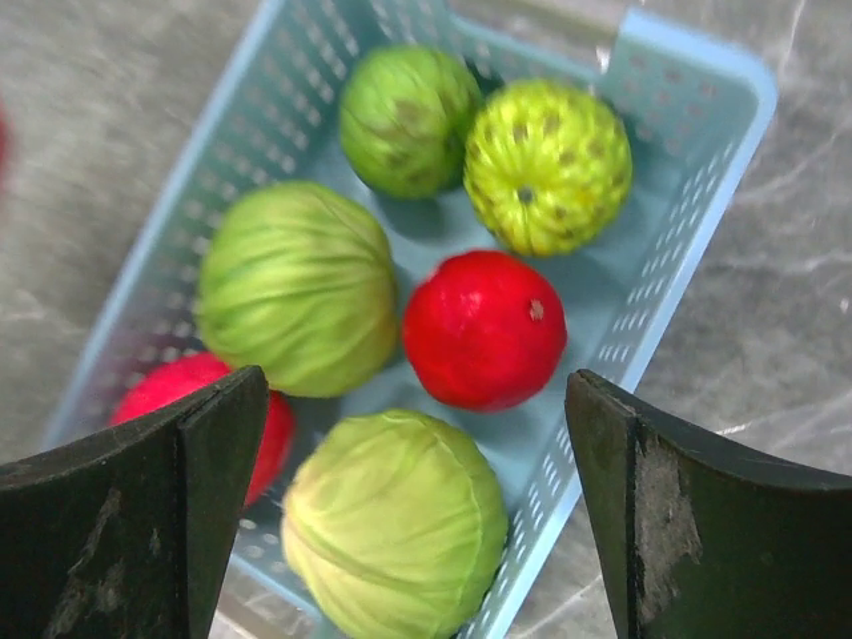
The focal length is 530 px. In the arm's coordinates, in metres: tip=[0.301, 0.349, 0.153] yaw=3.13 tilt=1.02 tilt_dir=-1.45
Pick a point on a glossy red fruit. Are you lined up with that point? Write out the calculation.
Glossy red fruit: pixel (483, 322)
Where the gripper would land if lowered vertically: (461, 377)
Gap right in the image ≈ 0.010 m
Gap up in the image ≈ 0.021 m
Image right, in the arm's axes = (cos(yaw), sin(yaw)) = (cos(3.13), sin(3.13)) = (-1.000, 0.012)
Image up, in the arm's axes = (-sin(yaw), cos(yaw)) = (-0.012, -1.000)
Move = gap right × image right + gap up × image up = 0.010 × (-1.000, 0.012) + 0.021 × (-0.012, -1.000) = (-0.010, -0.021) m
Goal = tip + move = (0.301, 0.349) + (-0.010, -0.021) = (0.291, 0.328) m
Distance to move = √((-0.010)² + (-0.021)²) = 0.023 m
Lined up (within 0.02 m)? 0.023 ≥ 0.02, so no
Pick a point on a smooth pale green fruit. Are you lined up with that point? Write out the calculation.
Smooth pale green fruit: pixel (297, 286)
Where the gripper would land if lowered vertically: (461, 377)
Gap right in the image ≈ -0.059 m
Gap up in the image ≈ 0.033 m
Image right, in the arm's axes = (cos(yaw), sin(yaw)) = (cos(3.13), sin(3.13)) = (-1.000, 0.012)
Image up, in the arm's axes = (-sin(yaw), cos(yaw)) = (-0.012, -1.000)
Move = gap right × image right + gap up × image up = -0.059 × (-1.000, 0.012) + 0.033 × (-0.012, -1.000) = (0.059, -0.034) m
Goal = tip + move = (0.301, 0.349) + (0.059, -0.034) = (0.360, 0.315) m
Distance to move = √(0.059² + (-0.034)²) = 0.068 m
Lined up (within 0.02 m)? 0.068 ≥ 0.02, so no
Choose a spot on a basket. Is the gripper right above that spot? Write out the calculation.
Basket: pixel (694, 99)
Where the gripper would land if lowered vertically: (461, 377)
Gap right in the image ≈ 0.096 m
Gap up in the image ≈ 0.113 m
Image right, in the arm's axes = (cos(yaw), sin(yaw)) = (cos(3.13), sin(3.13)) = (-1.000, 0.012)
Image up, in the arm's axes = (-sin(yaw), cos(yaw)) = (-0.012, -1.000)
Move = gap right × image right + gap up × image up = 0.096 × (-1.000, 0.012) + 0.113 × (-0.012, -1.000) = (-0.097, -0.112) m
Goal = tip + move = (0.301, 0.349) + (-0.097, -0.112) = (0.204, 0.237) m
Distance to move = √((-0.097)² + (-0.112)²) = 0.148 m
Lined up (within 0.02 m)? 0.148 ≥ 0.02, so no
